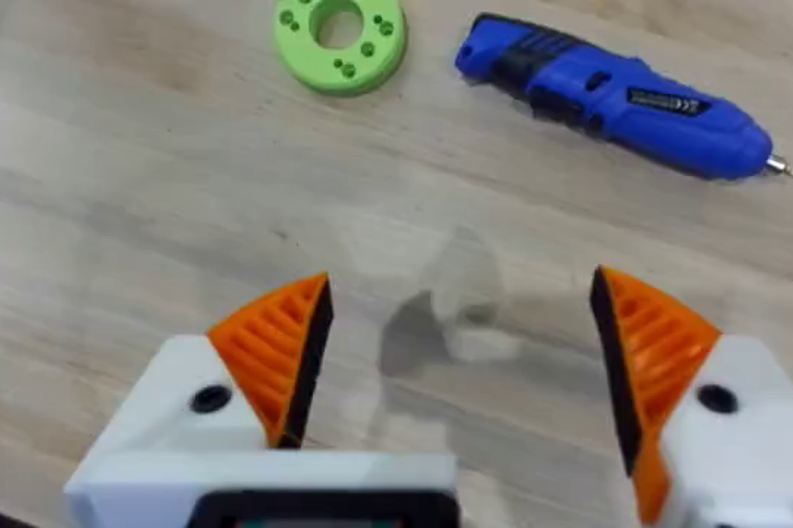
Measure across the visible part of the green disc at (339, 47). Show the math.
Real span ≈ 8.4 cm
Opposite edges: (279, 47), (404, 47)
Span in pixels = 404 − 279 = 125 px
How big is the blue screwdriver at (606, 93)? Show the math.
Real span ≈ 22.8 cm
Opposite edges: (464, 41), (786, 160)
Span in pixels = √((786 − 464)² + (160 − 41)²) = 343 px
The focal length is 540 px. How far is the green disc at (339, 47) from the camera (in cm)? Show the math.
Depth = focal length × real span ÷ span in pixels = 540 × 8.4 ÷ 125 = 36.3 cm
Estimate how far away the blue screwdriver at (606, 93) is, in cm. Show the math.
Depth = focal length × real span ÷ span in pixels = 540 × 22.8 ÷ 343 = 35.9 cm
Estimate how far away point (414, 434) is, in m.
0.360
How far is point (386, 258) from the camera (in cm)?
36.9
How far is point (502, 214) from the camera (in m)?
0.368
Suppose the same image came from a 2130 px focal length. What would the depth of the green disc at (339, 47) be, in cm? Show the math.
Depth = focal length × real span ÷ span in pixels = 2130 × 8.4 ÷ 125 = 143.1 cm
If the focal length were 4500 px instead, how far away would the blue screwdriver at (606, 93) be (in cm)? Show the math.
Depth = focal length × real span ÷ span in pixels = 4500 × 22.8 ÷ 343 = 299.1 cm
